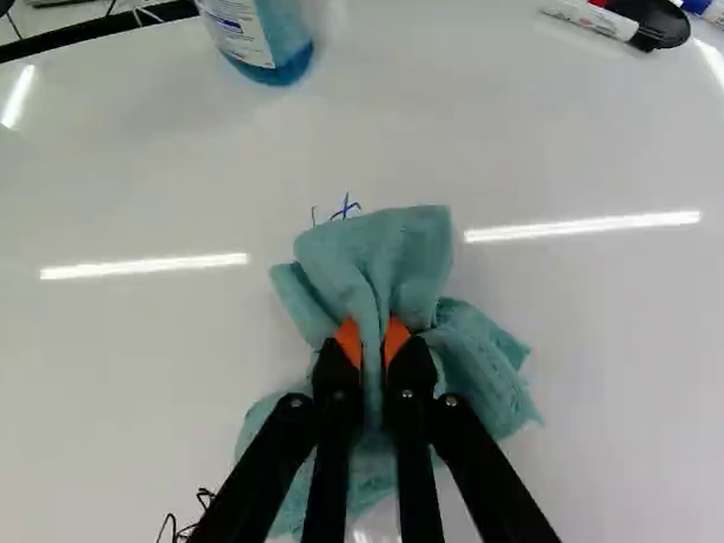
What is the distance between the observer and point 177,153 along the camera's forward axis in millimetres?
277

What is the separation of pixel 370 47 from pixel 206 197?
22.4cm

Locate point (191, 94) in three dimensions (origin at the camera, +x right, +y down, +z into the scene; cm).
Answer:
(-17.6, -18.2, 29.8)

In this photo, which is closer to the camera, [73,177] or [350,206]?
[350,206]

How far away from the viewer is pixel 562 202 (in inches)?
8.94

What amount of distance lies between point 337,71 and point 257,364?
0.946 feet

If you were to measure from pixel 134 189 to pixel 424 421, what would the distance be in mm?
317

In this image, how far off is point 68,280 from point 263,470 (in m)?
0.275

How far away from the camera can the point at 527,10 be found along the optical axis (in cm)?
29.3

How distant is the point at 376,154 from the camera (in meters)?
0.257

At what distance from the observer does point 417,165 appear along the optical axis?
0.250m

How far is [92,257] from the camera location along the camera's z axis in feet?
0.823

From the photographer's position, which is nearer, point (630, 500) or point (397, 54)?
point (630, 500)

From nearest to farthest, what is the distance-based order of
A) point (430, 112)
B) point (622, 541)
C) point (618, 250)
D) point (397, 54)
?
point (622, 541) → point (618, 250) → point (430, 112) → point (397, 54)

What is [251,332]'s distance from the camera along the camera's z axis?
218 mm

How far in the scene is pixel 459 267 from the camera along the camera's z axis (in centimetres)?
21.9

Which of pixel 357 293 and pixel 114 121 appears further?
pixel 114 121

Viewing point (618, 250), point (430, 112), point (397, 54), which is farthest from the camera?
point (397, 54)

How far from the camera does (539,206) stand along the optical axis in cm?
22.8

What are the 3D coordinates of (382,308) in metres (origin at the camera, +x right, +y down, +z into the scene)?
(0.011, 0.020, 0.153)

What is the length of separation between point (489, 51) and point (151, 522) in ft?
1.597

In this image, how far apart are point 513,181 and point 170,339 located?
1.012 ft

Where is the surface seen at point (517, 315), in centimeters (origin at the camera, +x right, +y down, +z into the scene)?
(11.6, 3.2, 20.3)
